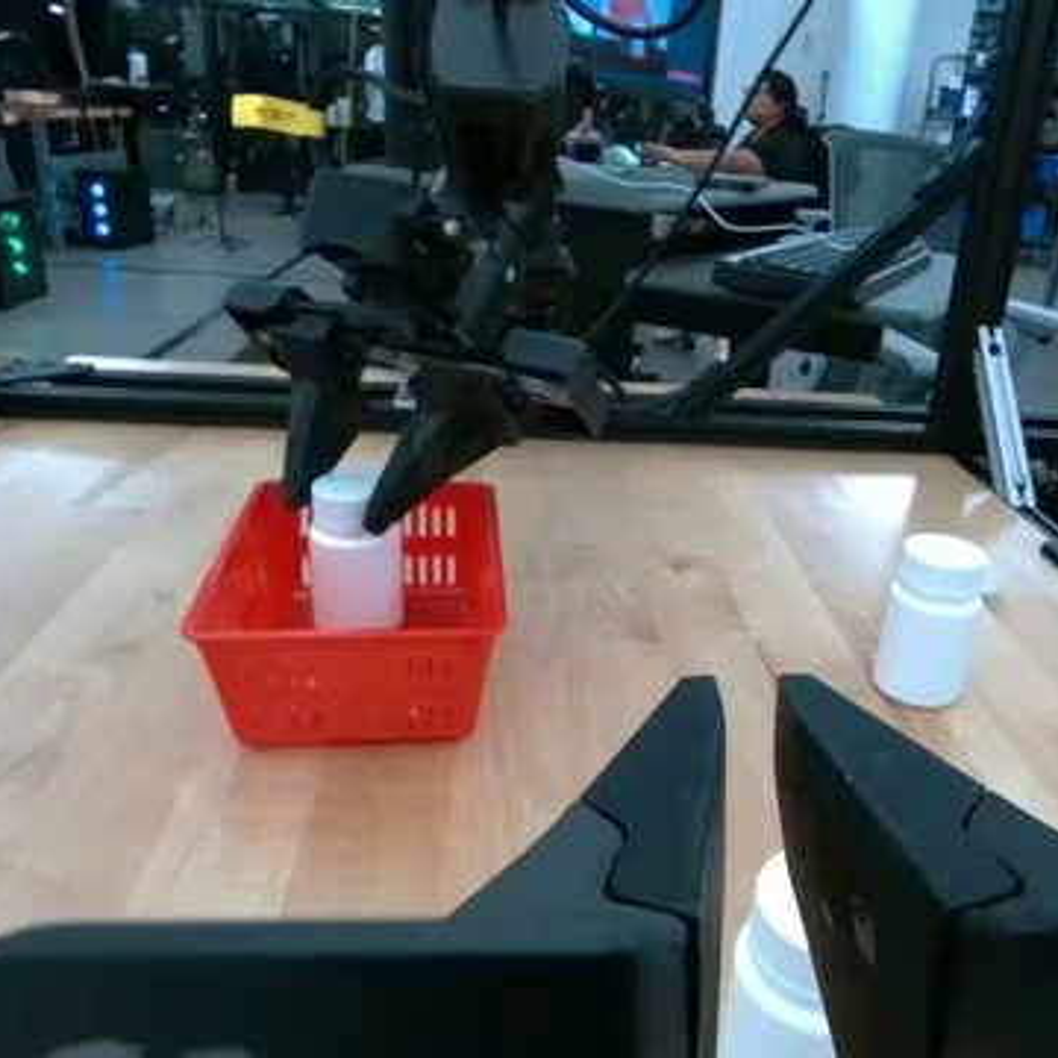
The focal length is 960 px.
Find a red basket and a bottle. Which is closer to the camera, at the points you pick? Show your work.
Red basket: at (321, 689), depth ~ 35.3 cm
Bottle: at (927, 642), depth ~ 41.6 cm
Comparison: 35.3 < 41.6
Answer: red basket
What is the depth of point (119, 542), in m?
0.52
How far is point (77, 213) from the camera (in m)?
4.38
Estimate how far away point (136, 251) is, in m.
4.64
